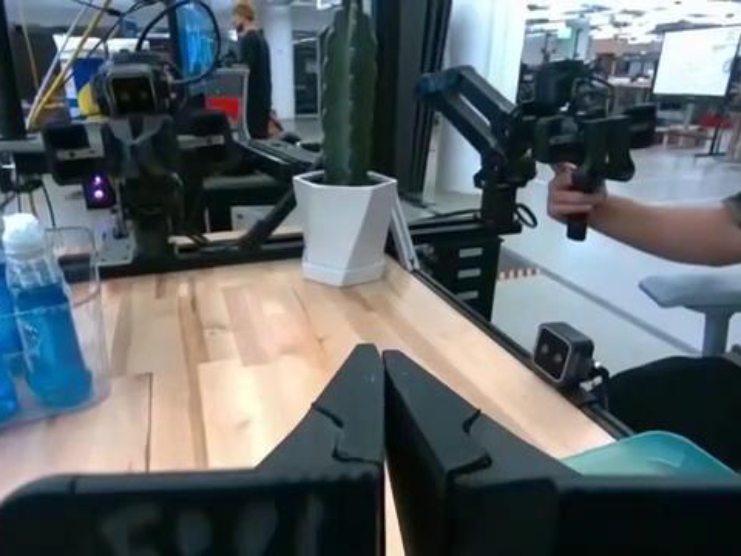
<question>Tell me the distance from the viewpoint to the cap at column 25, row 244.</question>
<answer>39.1 cm</answer>
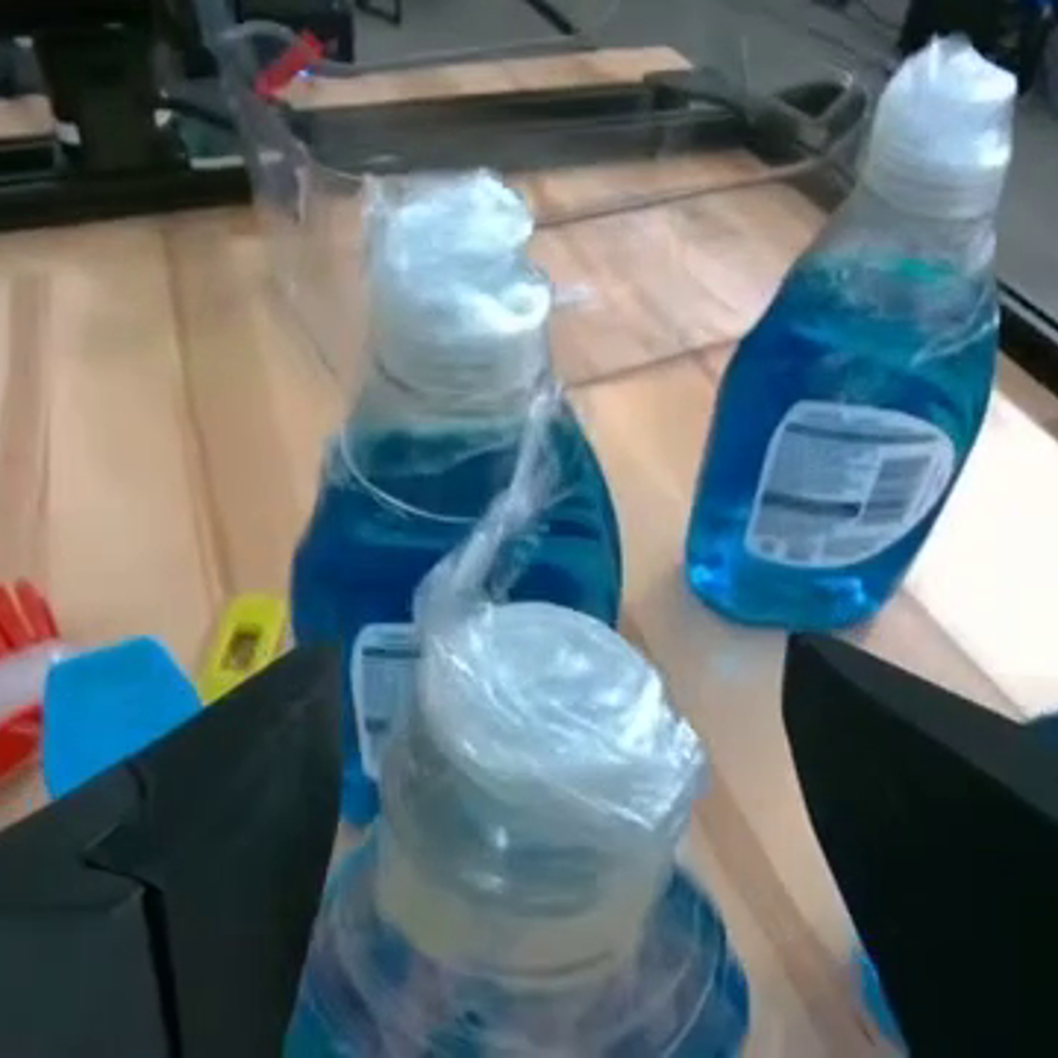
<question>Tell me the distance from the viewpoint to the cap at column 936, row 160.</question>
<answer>21.0 cm</answer>
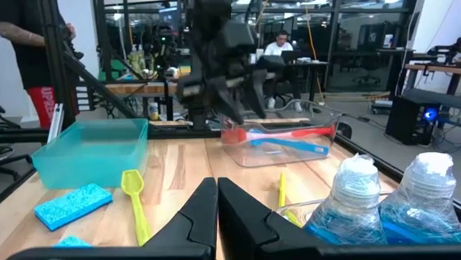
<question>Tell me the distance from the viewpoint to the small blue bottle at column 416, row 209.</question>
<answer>19.6 cm</answer>
